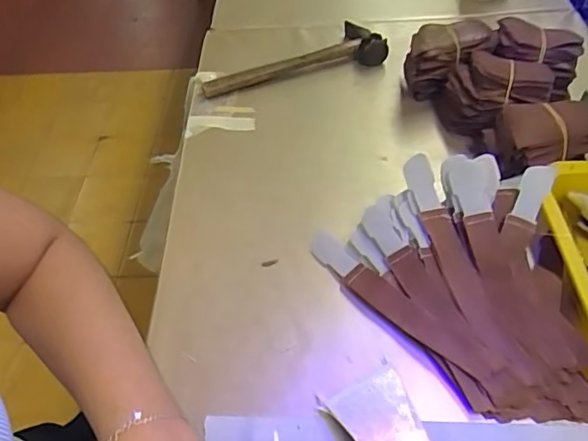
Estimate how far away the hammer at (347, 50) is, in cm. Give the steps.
Edges: (201, 83), (388, 47)
Physical span parallel to the image plane: about 25.7 cm
Span in pixels = sqrt((388 - 201)^2 + (83 - 47)^2) = 190 px
Focal length: about 510 px
Depth = focal length * physical span / span in pixels = 510 * 25.7 / 190 = 69.0 cm
